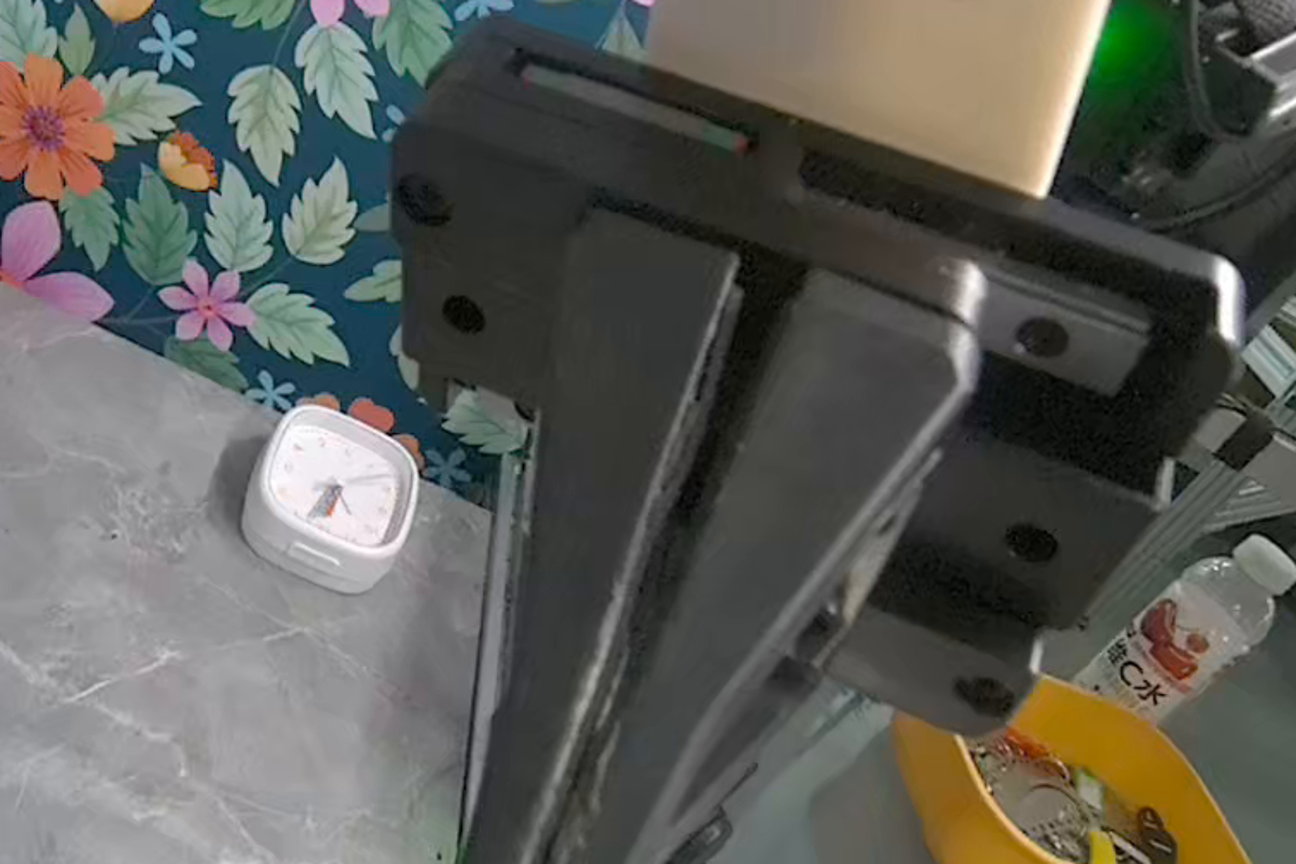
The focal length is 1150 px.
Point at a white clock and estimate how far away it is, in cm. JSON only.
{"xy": [336, 481], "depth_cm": 66.2}
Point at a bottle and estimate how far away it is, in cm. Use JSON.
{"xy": [1217, 610], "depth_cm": 85.9}
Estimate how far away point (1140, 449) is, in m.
0.14
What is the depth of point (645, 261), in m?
0.13
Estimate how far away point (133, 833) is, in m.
0.49
